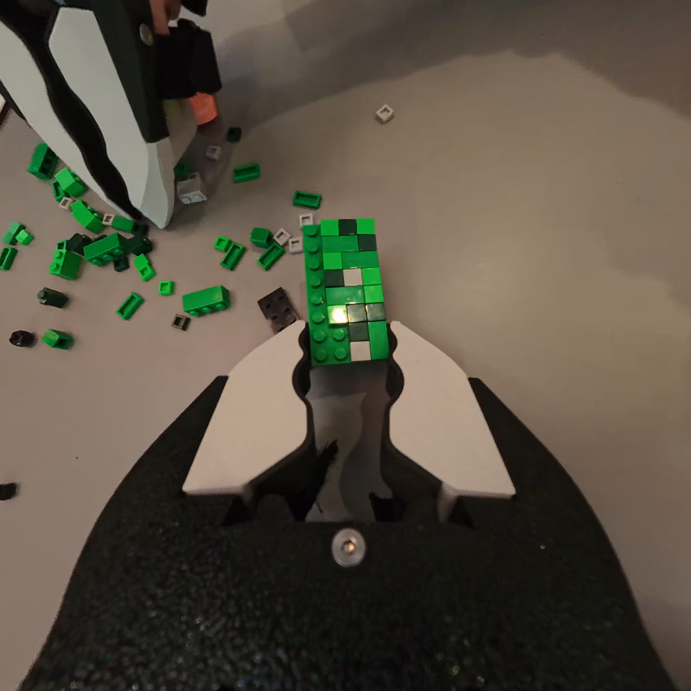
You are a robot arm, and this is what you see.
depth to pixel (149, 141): 135mm
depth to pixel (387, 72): 181mm
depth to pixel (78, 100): 139mm
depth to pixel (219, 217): 179mm
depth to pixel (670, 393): 126mm
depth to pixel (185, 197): 179mm
